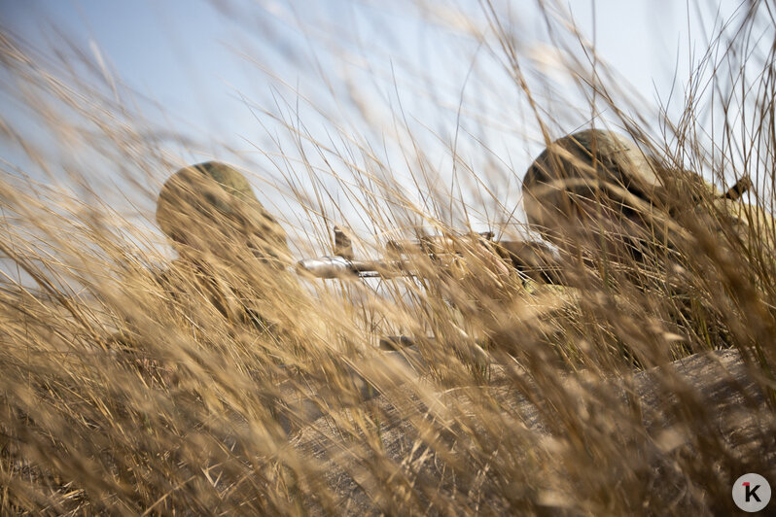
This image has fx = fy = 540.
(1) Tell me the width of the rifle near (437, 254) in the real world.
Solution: The real width of the rifle near (437, 254) is roughly 78mm.
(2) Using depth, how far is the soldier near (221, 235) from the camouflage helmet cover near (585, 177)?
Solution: The distance of the soldier near (221, 235) from the camouflage helmet cover near (585, 177) is about 717mm.
